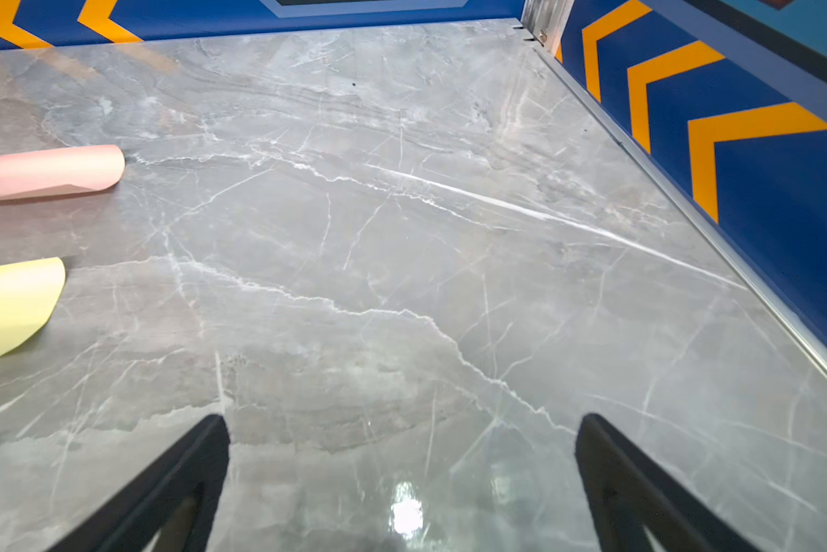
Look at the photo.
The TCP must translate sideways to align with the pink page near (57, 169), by twenty-one centimetres left.
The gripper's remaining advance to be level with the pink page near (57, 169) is fifteen centimetres.
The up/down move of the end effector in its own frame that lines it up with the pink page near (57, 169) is two centimetres up.
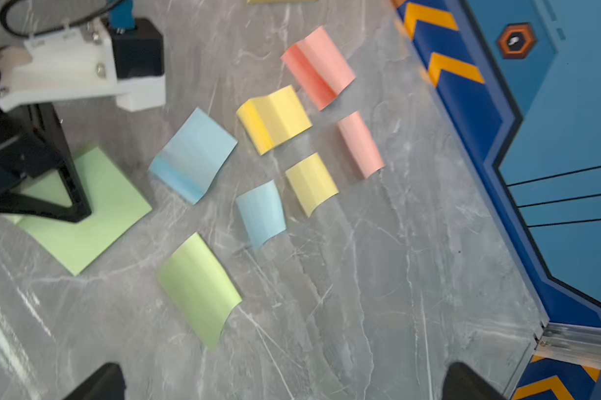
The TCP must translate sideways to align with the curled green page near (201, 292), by eight centimetres left.
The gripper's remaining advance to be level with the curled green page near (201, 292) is seventeen centimetres.
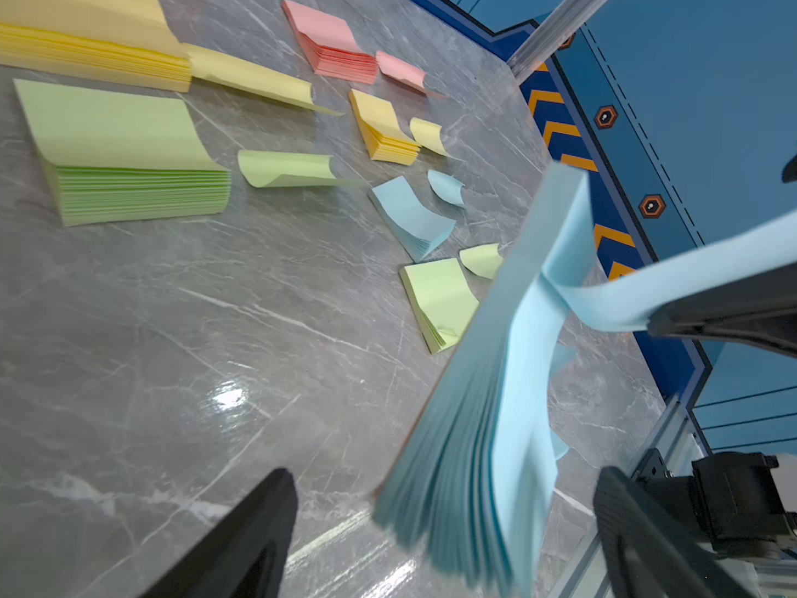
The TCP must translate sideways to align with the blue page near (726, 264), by seven centimetres right.
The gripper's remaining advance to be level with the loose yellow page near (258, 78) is twenty-seven centimetres.
